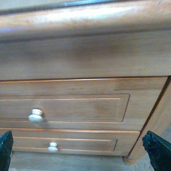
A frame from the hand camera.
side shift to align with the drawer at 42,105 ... Left 4.1 centimetres
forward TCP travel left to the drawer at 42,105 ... 14.3 centimetres
